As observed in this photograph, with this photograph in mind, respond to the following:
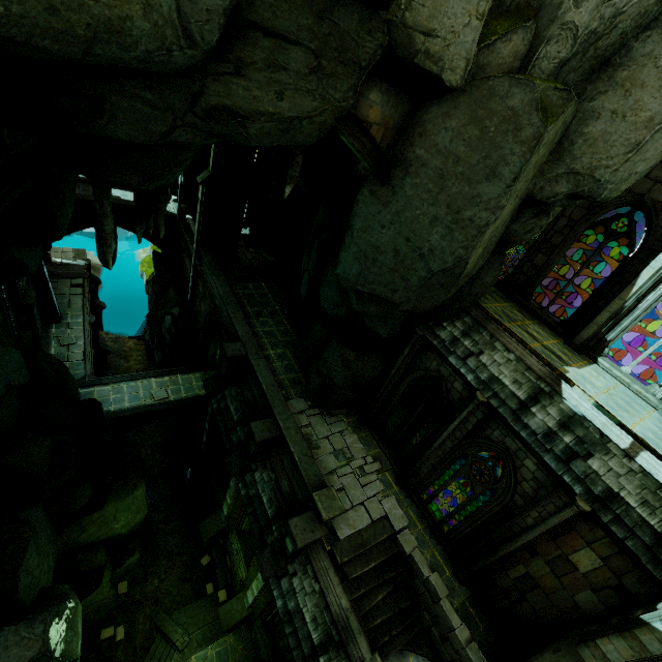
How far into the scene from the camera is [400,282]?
34.0 ft

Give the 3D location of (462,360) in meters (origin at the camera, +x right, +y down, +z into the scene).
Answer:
(4.58, 1.02, 11.48)

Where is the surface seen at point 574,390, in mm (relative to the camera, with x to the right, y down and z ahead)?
(7158, 1748, 9727)

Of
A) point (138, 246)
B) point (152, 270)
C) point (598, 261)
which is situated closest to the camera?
point (598, 261)

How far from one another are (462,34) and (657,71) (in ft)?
14.0

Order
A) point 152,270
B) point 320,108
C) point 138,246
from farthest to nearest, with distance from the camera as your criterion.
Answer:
point 138,246 > point 152,270 > point 320,108

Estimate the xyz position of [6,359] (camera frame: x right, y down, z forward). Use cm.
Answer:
(-832, 73, 849)

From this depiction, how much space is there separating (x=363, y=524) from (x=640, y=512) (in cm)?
799

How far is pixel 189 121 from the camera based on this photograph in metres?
5.70

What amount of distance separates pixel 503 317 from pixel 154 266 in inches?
1185

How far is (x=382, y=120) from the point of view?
7551 mm

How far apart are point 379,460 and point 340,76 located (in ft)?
44.2

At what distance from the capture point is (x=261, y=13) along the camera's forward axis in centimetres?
502

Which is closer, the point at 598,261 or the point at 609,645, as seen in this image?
the point at 609,645

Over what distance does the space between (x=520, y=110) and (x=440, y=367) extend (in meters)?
7.93

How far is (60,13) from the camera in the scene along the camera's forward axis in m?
2.92

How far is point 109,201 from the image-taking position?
6.94 m

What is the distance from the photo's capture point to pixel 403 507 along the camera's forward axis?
1316 cm

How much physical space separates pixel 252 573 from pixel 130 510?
6.38 metres

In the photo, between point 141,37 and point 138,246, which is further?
point 138,246

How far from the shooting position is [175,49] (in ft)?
14.0

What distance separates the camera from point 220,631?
1551cm

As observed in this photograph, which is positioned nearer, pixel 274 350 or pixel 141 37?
pixel 141 37
